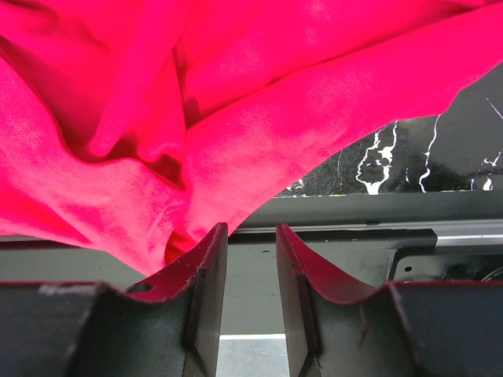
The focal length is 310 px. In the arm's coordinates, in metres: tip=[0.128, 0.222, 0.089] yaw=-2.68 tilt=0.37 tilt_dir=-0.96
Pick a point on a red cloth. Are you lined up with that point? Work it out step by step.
Red cloth: at (158, 117)
Where the gripper would land: (257, 169)
Offset right in the picture ≈ -0.058 m
Offset up in the picture ≈ 0.040 m
Picture right, in the arm's axes = (cos(yaw), sin(yaw)) = (cos(-2.68), sin(-2.68)) = (-0.895, -0.445)
Picture up, in the arm's axes = (-sin(yaw), cos(yaw)) = (0.445, -0.895)
Move = offset right × picture right + offset up × picture up = -0.058 × (-0.895, -0.445) + 0.040 × (0.445, -0.895) = (0.070, -0.010) m
New position = tip + move = (0.128, 0.222) + (0.070, -0.010) = (0.198, 0.212) m
Distance to move = √(0.070² + (-0.010)²) = 0.071 m
Lined up (within 0.02 m)? 0.071 ≥ 0.02, so no
